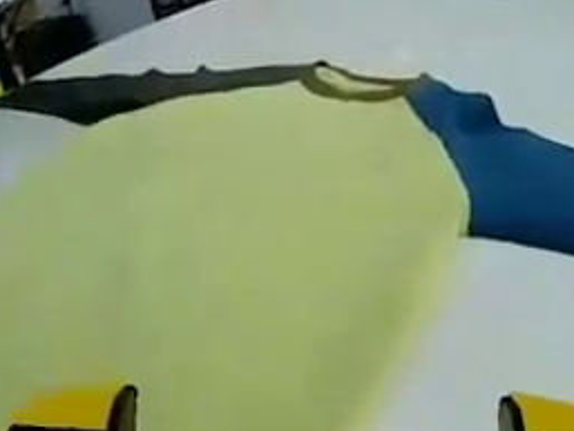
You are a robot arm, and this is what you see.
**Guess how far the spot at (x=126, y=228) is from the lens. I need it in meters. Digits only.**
0.307

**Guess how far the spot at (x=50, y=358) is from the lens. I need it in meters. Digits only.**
0.223

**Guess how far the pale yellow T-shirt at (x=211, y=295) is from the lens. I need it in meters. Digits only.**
0.251

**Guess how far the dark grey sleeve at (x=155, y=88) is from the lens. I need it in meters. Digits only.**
0.501

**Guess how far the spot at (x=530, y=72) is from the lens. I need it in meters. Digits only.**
0.461

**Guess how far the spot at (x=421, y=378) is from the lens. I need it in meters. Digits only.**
0.197

